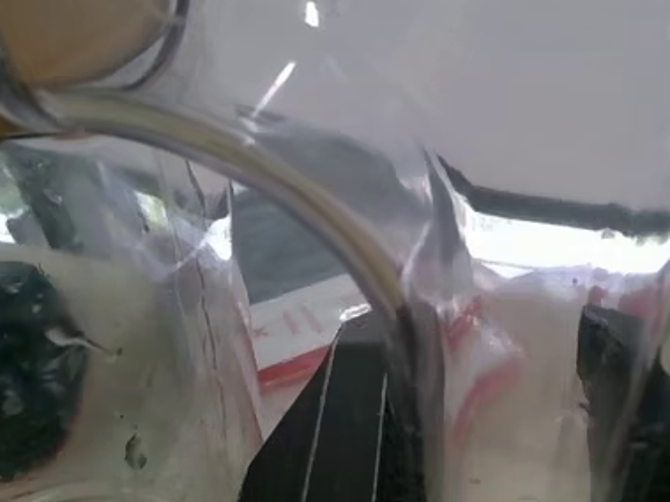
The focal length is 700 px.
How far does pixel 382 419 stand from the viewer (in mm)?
68

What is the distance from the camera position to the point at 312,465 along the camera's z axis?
6.4 cm

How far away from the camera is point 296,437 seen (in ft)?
0.223

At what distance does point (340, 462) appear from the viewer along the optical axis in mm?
64

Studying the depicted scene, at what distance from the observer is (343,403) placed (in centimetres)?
7.0
